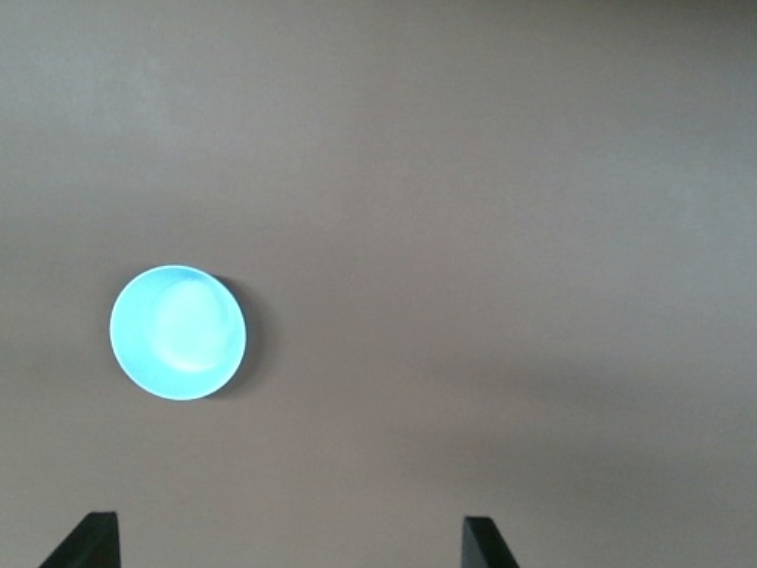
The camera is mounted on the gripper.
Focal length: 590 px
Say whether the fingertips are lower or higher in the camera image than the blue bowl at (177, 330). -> lower
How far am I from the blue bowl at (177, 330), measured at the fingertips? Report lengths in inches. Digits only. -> 15.8
